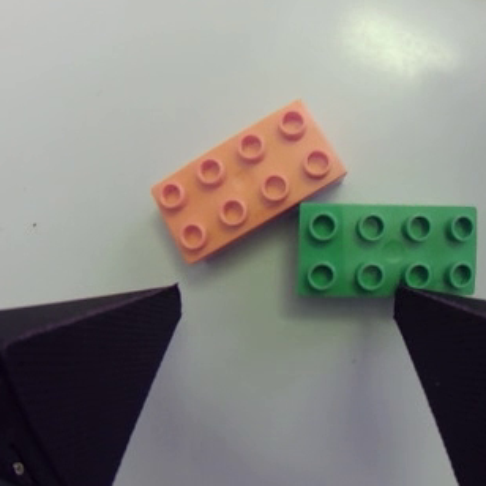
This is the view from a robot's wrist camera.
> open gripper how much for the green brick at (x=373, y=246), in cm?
3.0 centimeters
